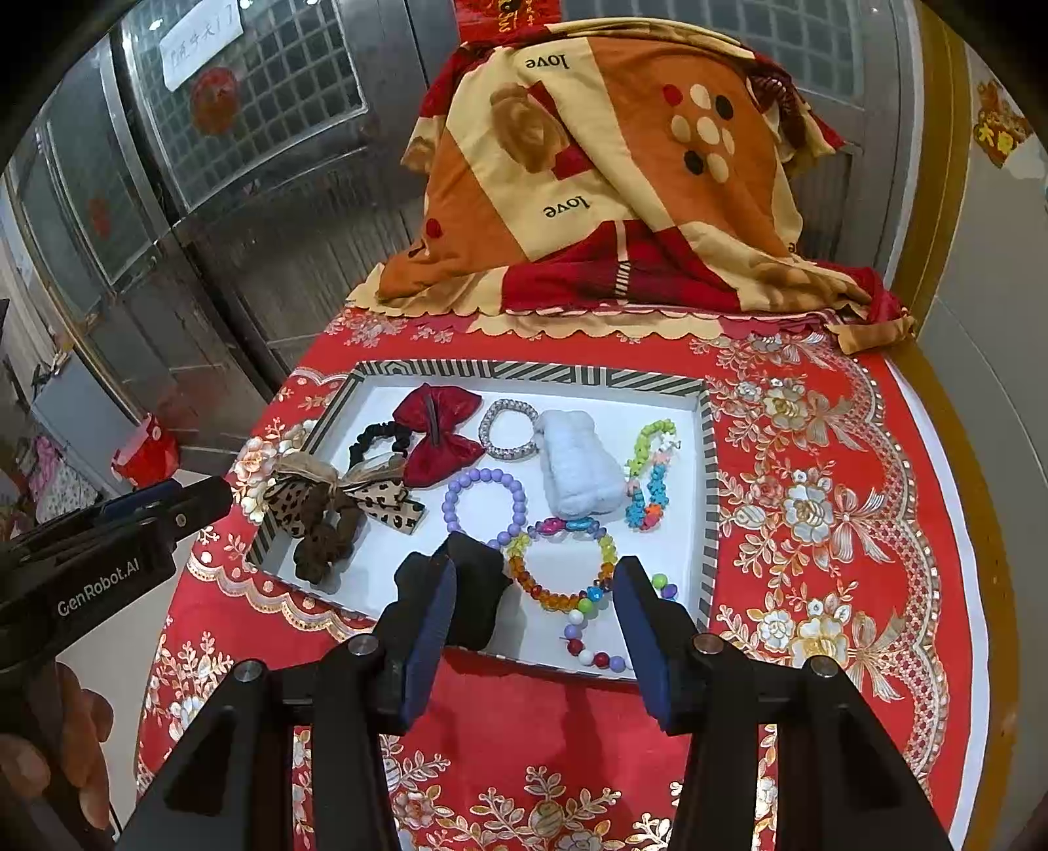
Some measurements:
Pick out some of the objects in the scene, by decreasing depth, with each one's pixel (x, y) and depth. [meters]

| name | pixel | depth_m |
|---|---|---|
| black hair tie | [401, 435] | 0.339 |
| red bow hair clip | [435, 412] | 0.337 |
| purple beaded bracelet | [466, 478] | 0.309 |
| leopard print bow scrunchie | [307, 500] | 0.295 |
| colorful beaded bracelet | [640, 517] | 0.264 |
| light blue plush scrunchie | [581, 479] | 0.258 |
| white tray | [682, 548] | 0.257 |
| colorful beaded bracelet | [585, 599] | 0.236 |
| colorful beaded bracelet | [578, 618] | 0.233 |

